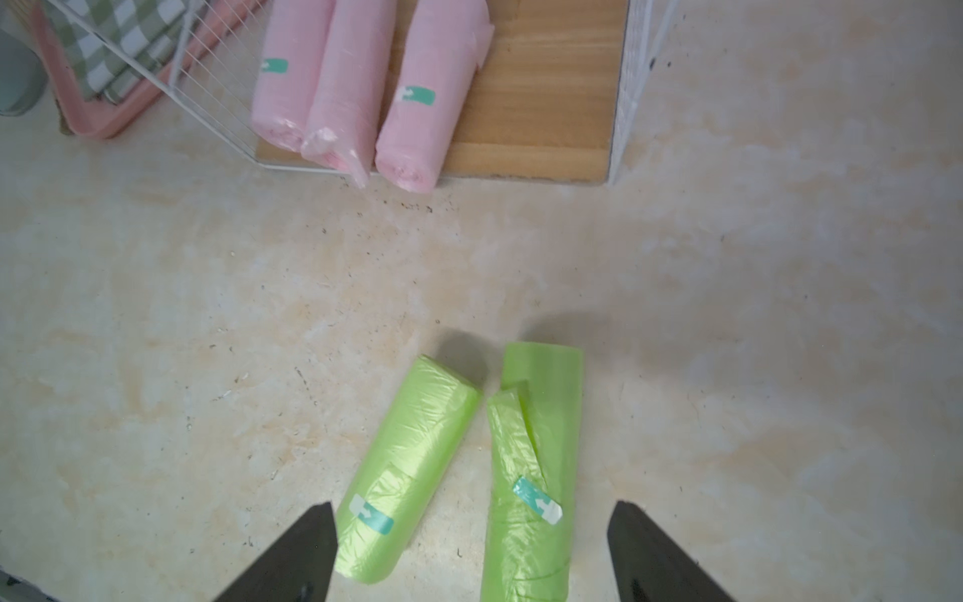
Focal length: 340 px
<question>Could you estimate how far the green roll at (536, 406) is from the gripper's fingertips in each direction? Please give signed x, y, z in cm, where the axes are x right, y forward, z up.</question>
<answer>(3.4, 9.3, 0.5)</answer>
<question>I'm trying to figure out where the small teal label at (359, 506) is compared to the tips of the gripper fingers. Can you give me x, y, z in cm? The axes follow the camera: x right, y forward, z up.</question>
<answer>(-7.0, 10.6, -5.3)</answer>
